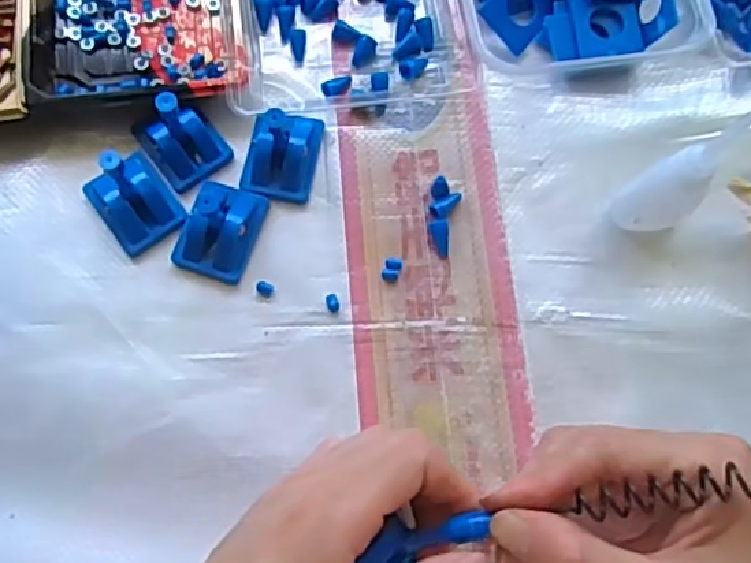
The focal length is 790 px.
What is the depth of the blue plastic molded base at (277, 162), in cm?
37.9
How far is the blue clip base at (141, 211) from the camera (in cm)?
36.3
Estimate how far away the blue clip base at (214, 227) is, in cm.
36.9
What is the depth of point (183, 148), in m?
0.356
